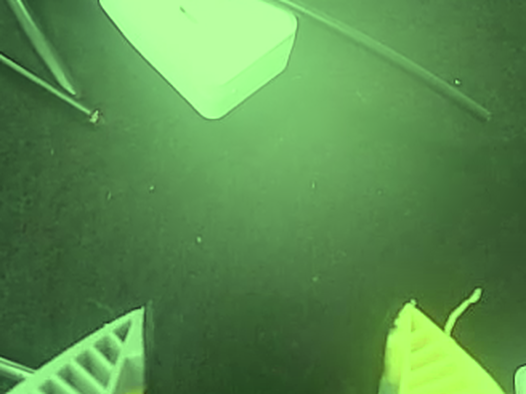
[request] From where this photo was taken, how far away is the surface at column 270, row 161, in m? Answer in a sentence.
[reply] Along the camera's viewing axis, the surface at column 270, row 161 is 0.189 m out.
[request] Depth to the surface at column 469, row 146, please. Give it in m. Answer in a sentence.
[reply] The image puts the surface at column 469, row 146 at a depth of 0.202 m.
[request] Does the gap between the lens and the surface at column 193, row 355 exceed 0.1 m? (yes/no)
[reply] Yes
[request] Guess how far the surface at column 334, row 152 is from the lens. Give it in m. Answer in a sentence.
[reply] The range from the camera to the surface at column 334, row 152 is 0.193 m.
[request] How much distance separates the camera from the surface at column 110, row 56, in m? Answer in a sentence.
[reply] The distance between the camera and the surface at column 110, row 56 comes out to 0.190 m.
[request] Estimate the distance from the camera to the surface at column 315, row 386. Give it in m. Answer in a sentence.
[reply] The distance from the camera to the surface at column 315, row 386 is 0.170 m.
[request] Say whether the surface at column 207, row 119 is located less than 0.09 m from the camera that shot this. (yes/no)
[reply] No
